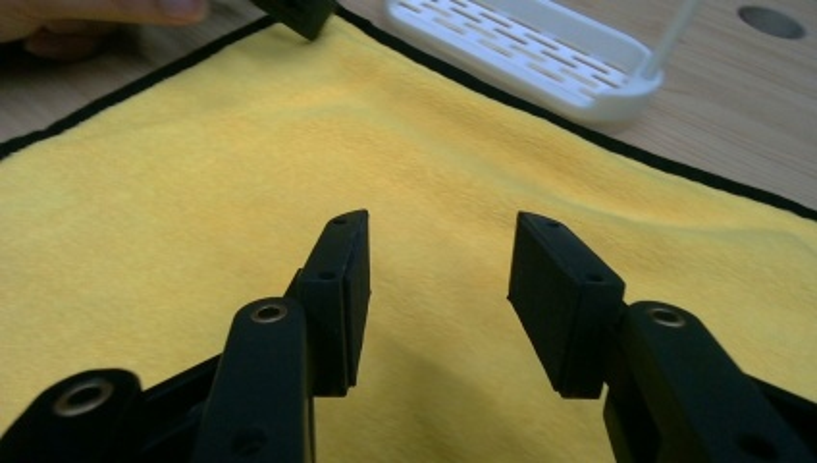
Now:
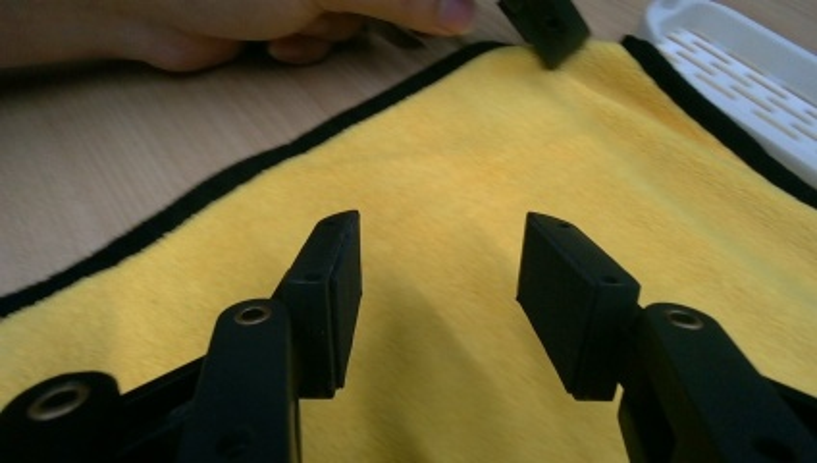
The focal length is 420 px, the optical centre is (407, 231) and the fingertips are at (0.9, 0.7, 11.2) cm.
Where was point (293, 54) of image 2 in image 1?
[54, 51]
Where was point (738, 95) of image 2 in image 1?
[469, 29]
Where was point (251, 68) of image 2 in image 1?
[17, 71]
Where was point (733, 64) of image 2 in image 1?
[469, 7]
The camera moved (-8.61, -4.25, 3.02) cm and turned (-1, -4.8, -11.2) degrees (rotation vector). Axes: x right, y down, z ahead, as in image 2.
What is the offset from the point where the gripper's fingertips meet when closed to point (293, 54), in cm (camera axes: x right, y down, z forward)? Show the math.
Same point in image 1: (54, 51)
Lens distortion: small
With the camera's turn undone = (54, 51) rotated by (1, 4.8, 11.2) degrees = (146, -5)
Disparity in x = 146 - 293 = -147 px
Pixels from centre = 146 - 407 = -261 px
Depth = (focal length × move right - pixels from centre × move ahead) / disparity = (420 × (-8.61) - (-261) × 3.02) / (-147) = (-3616.2 - (-788.22)) / (-147) = -2827.98 / (-147) = 19.2 cm
Right of the camera = (x - centre x) × depth / focal length = (293 - 407) × 19.2 / 420 = -5.2 cm
Down from the camera = (y - centre y) × depth / focal length = (54 - 231) × 19.2 / 420 = -8.1 cm
Offset = (right, down, depth) - fingertips = (-5.2, -8.1, 19.2) - (0.9, 0.7, 11.2) = (-6.1, -8.8, 8.0) cm
Between the fingers? no
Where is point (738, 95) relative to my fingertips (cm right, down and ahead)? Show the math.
Same point in image 1: (469, 29)
Lens distortion: small
With the camera's turn undone = (469, 29) rotated by (1, 4.8, 11.2) degrees = (546, 36)
Disparity in x = 546 - 738 = -192 px
Pixels from centre = 546 - 407 = 139 px
Depth = (focal length × move right - pixels from centre × move ahead) / disparity = (420 × (-8.61) - 139 × 3.02) / (-192) = (-3616.2 - 419.78) / (-192) = -4035.98 / (-192) = 21.0 cm
Right of the camera ≈ 16.7 cm
Down from the camera ≈ -6.9 cm
Offset = (right, down, depth) - fingertips = (16.7, -6.9, 21.0) - (0.9, 0.7, 11.2) = (15.8, -7.6, 9.8) cm
Between the fingers? no
